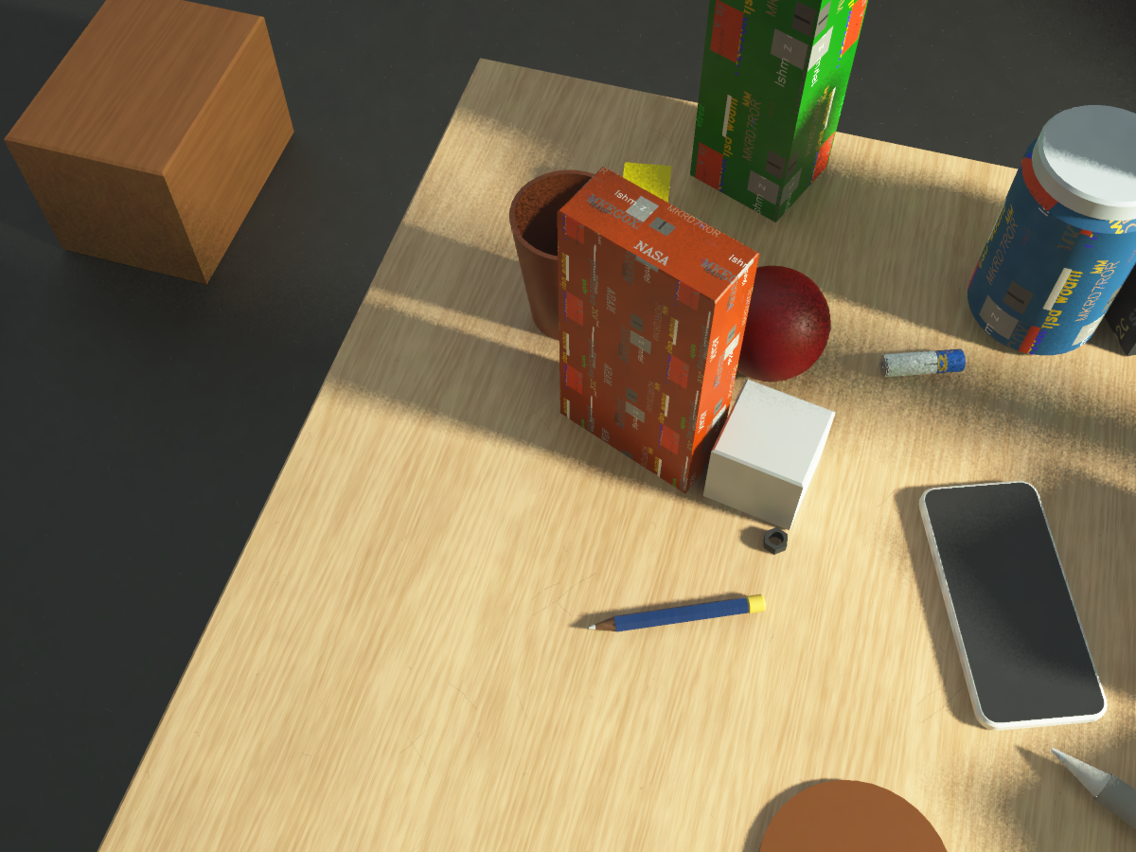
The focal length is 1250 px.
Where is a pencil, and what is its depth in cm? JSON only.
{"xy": [683, 613], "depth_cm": 68.9}
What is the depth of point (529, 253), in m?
0.721
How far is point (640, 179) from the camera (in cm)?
82.9
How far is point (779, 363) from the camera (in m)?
0.737
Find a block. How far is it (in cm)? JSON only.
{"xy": [767, 453], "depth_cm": 69.1}
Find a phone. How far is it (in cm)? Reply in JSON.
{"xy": [1010, 607], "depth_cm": 69.2}
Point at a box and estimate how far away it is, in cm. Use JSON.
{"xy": [648, 325], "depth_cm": 63.2}
